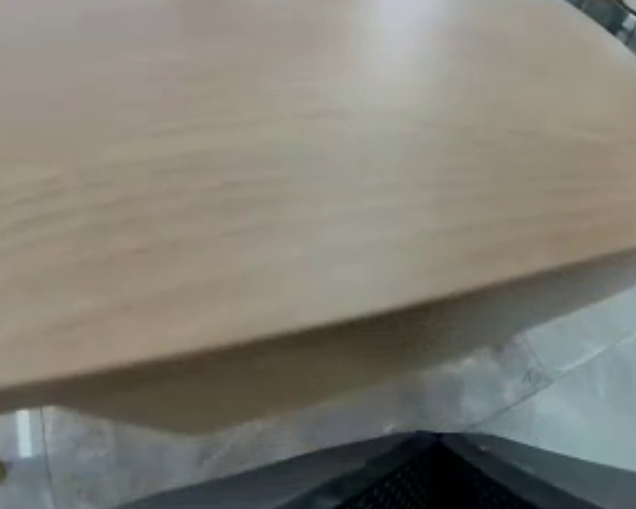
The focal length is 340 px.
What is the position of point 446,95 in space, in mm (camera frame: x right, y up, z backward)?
(49, 67, -124)

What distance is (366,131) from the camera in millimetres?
108

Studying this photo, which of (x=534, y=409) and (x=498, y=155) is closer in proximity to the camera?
(x=498, y=155)

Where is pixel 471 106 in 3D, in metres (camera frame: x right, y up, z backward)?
(0.060, 0.063, -0.122)

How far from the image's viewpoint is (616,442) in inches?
16.50

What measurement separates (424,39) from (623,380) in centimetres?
76.9

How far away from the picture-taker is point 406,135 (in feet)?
0.354

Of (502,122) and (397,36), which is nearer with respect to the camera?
(502,122)

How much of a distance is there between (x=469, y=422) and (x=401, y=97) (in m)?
0.526

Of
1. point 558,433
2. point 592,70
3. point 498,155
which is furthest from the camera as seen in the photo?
point 558,433

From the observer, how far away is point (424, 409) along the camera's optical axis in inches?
19.09

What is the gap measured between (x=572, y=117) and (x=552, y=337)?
1.922 ft

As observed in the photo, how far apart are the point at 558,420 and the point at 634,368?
26.9 centimetres

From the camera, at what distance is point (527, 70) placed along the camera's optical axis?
0.150m

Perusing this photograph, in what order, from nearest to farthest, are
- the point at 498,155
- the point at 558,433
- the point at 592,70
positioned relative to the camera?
the point at 498,155 < the point at 592,70 < the point at 558,433

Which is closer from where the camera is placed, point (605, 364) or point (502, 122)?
point (502, 122)

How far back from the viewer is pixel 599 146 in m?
0.118

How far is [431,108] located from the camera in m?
0.118

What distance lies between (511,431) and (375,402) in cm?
24.2

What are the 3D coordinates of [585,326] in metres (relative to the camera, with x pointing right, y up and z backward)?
(0.559, -0.161, -0.554)

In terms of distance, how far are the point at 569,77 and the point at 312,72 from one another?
16.5 cm

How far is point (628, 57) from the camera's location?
0.228 meters

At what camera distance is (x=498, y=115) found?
122 millimetres
